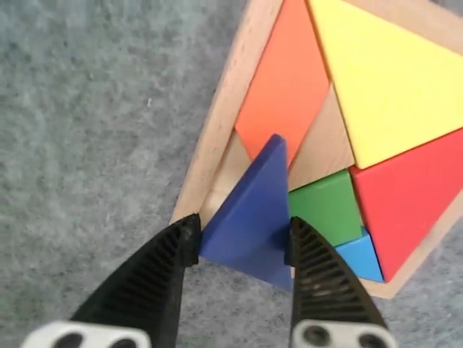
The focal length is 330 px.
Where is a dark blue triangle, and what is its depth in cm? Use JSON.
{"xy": [253, 213], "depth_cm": 11.5}
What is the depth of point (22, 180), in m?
0.13
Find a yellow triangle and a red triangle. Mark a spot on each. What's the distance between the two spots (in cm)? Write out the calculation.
Yellow triangle: pixel (387, 72), depth ≈ 11.9 cm
Red triangle: pixel (405, 191), depth ≈ 14.6 cm
Gap across the image ≈ 4.9 cm
Depth gap = 14.6 − 11.9 = 2.7 cm
Total distance = √(gap across the image² + depth gap²) = √(4.9² + 2.7²) = 5.6 cm
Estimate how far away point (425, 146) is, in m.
0.14
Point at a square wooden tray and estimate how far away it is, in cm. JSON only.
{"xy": [218, 109], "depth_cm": 11.7}
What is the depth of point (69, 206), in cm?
13.7
